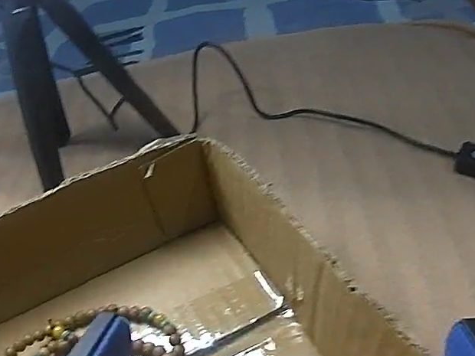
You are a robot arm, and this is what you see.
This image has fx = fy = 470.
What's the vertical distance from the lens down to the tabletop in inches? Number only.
7.8

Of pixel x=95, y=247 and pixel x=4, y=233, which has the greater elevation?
pixel x=4, y=233

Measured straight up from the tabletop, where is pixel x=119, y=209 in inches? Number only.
1.5

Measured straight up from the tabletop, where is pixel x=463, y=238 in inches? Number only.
0.0

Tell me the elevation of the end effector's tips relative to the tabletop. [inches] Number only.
3.3

